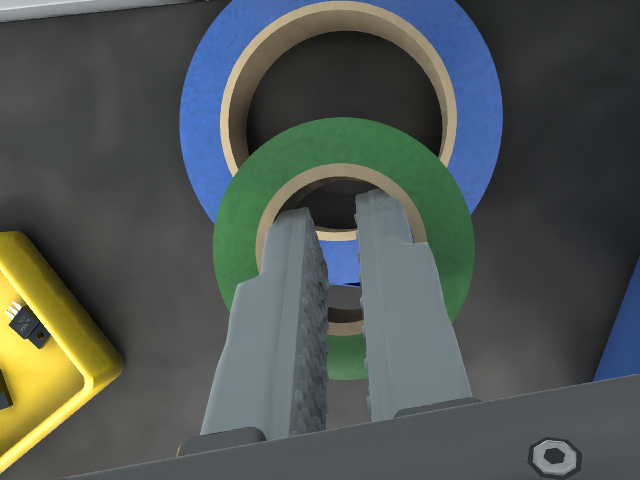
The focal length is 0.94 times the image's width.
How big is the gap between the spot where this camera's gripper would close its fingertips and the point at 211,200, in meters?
0.078

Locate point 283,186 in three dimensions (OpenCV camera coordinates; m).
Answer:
(-0.009, -0.013, 0.143)

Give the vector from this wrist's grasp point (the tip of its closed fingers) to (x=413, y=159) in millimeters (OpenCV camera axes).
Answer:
(16, -17, -14)

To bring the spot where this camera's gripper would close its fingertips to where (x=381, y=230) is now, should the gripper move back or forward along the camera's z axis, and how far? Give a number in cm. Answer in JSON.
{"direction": "back", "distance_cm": 2.5}

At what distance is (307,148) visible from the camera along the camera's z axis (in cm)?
14.2

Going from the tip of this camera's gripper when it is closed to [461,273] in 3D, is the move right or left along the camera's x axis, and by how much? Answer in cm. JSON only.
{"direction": "right", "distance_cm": 2.7}

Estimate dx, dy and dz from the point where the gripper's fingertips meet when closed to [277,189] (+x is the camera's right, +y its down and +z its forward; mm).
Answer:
(-15, -10, -9)

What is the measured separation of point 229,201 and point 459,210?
2.14 inches

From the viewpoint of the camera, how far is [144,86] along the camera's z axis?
0.794 ft

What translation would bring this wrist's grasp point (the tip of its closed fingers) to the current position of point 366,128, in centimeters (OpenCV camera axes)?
(0.5, -2.4, -1.3)

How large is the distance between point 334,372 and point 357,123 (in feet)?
0.194

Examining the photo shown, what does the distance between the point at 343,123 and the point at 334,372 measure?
5.9cm

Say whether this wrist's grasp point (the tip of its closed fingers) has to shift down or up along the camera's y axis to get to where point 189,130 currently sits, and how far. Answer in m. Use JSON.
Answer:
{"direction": "up", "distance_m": 0.037}

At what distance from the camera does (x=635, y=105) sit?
21.8 centimetres

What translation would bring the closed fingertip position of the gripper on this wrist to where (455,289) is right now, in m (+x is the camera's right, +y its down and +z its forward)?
(0.026, 0.013, -0.014)

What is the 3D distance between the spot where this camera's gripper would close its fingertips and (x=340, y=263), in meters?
0.059

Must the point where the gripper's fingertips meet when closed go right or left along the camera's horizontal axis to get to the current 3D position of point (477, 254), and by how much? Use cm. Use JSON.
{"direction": "right", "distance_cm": 5.4}

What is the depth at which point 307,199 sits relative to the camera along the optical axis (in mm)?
236

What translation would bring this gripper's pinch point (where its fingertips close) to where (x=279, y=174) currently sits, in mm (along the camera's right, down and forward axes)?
(-15, -14, -10)

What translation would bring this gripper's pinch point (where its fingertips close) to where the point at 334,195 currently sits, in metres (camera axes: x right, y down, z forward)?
(0.000, -0.016, 0.082)
